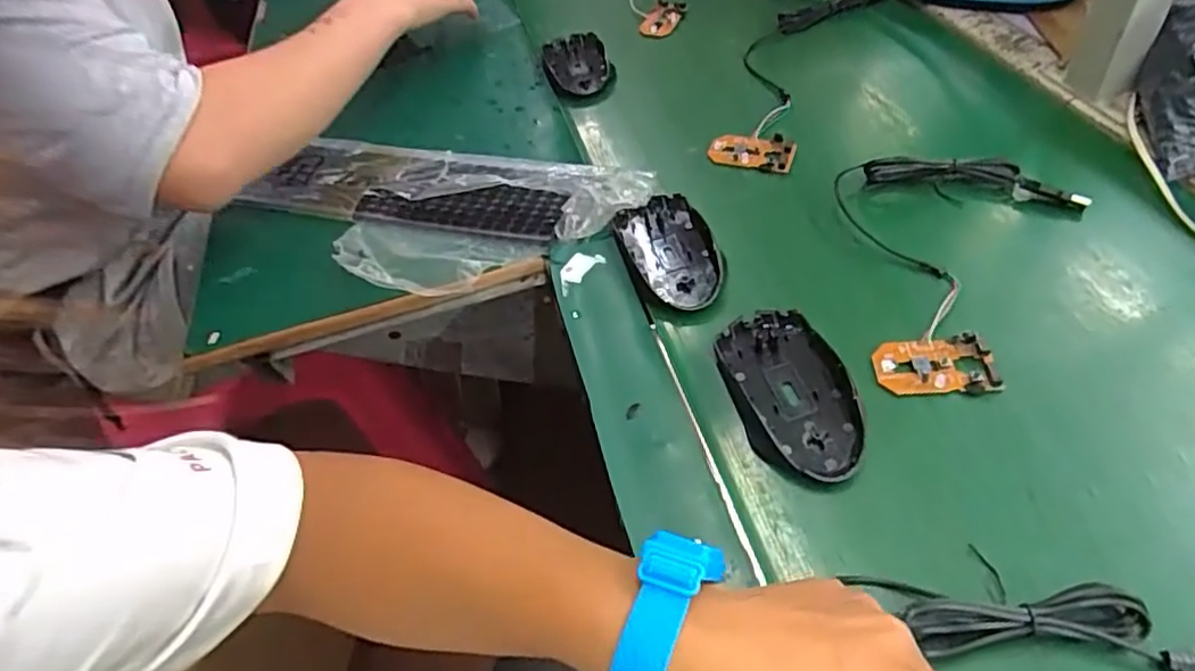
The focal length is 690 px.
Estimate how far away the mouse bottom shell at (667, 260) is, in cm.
47.9
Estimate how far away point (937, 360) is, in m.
0.391
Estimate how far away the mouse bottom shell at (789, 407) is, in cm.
38.9
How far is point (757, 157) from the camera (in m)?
0.553
